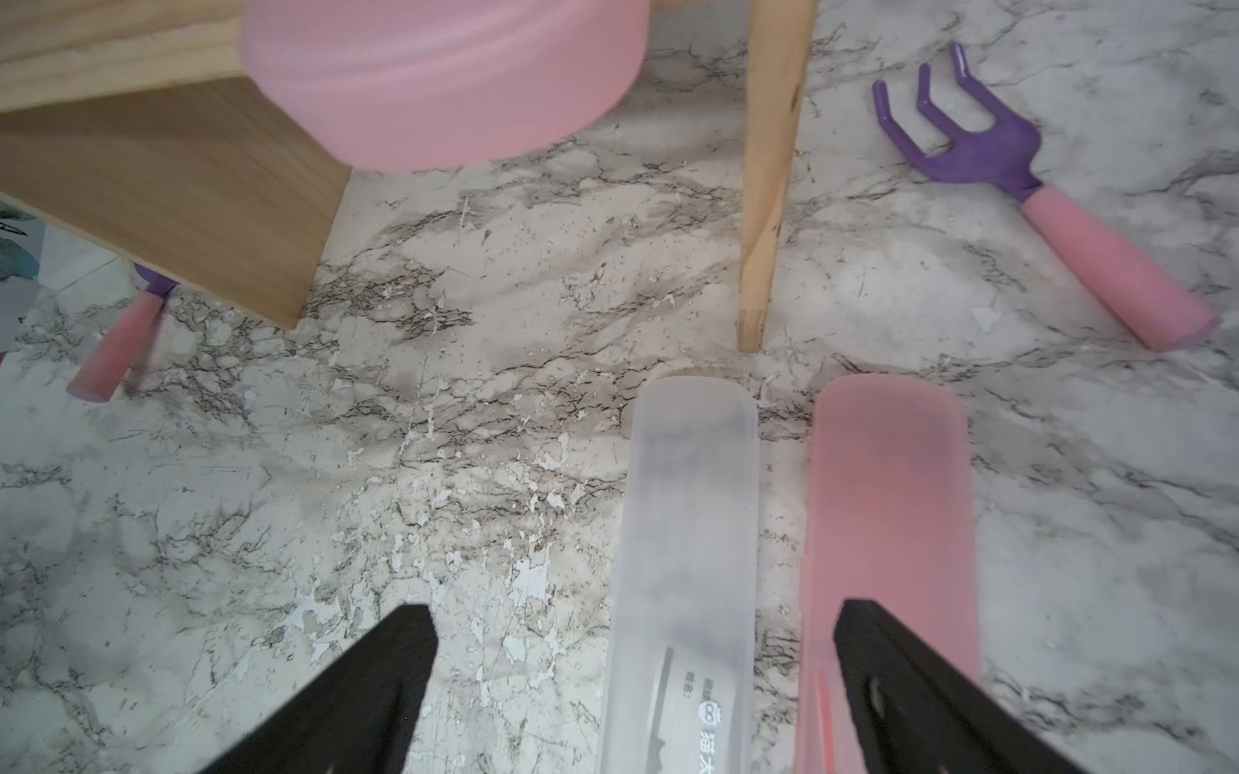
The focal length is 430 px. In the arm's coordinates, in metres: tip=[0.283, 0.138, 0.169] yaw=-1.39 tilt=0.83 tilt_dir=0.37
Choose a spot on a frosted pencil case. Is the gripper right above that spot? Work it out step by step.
Frosted pencil case: pixel (685, 535)
Where the gripper would land: (683, 583)
Error right in the image ~ 0.003 m
Error up in the image ~ 0.025 m
Image right, in the arm's axes = (cos(yaw), sin(yaw)) = (cos(-1.39), sin(-1.39)) = (0.180, -0.984)
Image up, in the arm's axes = (-sin(yaw), cos(yaw)) = (0.984, 0.180)
Move = error right * image right + error up * image up = 0.003 * (0.180, -0.984) + 0.025 * (0.984, 0.180) = (0.025, 0.002) m
Target = tip + move = (0.283, 0.138) + (0.025, 0.002) = (0.308, 0.140) m
Length of the move = sqrt(0.025**2 + 0.002**2) = 0.025 m
Lined up (within 0.02 m)? 0.025 >= 0.02, so no
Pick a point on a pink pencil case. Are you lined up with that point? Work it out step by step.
Pink pencil case: pixel (890, 482)
Where the gripper would land: (683, 583)
Error right in the image ~ 0.115 m
Error up in the image ~ 0.050 m
Image right, in the arm's axes = (cos(yaw), sin(yaw)) = (cos(-1.39), sin(-1.39)) = (0.180, -0.984)
Image up, in the arm's axes = (-sin(yaw), cos(yaw)) = (0.984, 0.180)
Move = error right * image right + error up * image up = 0.115 * (0.180, -0.984) + 0.050 * (0.984, 0.180) = (0.070, -0.104) m
Target = tip + move = (0.283, 0.138) + (0.070, -0.104) = (0.353, 0.034) m
Length of the move = sqrt(0.070**2 + (-0.104)**2) = 0.125 m
Lined up (within 0.02 m)? 0.125 >= 0.02, so no
